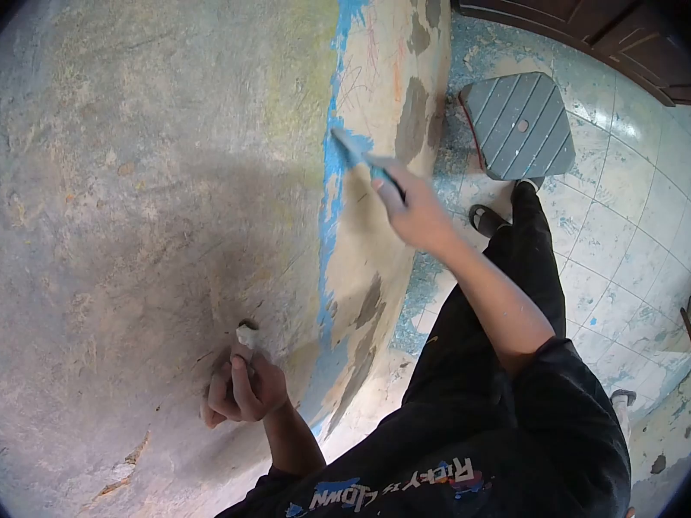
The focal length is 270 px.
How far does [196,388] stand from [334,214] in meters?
0.314

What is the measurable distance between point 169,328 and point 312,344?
0.338 metres

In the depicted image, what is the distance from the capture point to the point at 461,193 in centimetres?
106.1

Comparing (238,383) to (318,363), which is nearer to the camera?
(238,383)

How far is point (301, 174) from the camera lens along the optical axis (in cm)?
30.4

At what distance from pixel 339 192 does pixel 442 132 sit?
80.8cm

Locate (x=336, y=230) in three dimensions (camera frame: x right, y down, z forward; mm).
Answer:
(-15, -46, 431)

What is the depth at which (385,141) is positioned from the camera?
0.499 m

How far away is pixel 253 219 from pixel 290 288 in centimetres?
13.3

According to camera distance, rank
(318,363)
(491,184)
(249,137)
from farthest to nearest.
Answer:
(491,184) → (318,363) → (249,137)

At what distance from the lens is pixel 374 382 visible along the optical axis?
150.5 centimetres

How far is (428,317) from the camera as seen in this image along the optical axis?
1.466 meters

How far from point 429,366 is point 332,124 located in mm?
535

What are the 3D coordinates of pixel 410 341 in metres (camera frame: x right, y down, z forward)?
(0.418, 0.524, 1.608)

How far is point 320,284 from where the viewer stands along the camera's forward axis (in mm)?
445

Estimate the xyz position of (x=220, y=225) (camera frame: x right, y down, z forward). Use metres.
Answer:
(-0.113, -0.031, 0.220)

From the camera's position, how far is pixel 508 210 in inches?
37.99

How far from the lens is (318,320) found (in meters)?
0.488

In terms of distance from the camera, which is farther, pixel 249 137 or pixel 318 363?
pixel 318 363

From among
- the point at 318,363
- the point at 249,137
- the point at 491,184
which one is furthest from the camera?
the point at 491,184

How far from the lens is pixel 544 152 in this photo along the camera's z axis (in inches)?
18.72

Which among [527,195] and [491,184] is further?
[491,184]

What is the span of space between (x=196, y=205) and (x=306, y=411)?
625mm
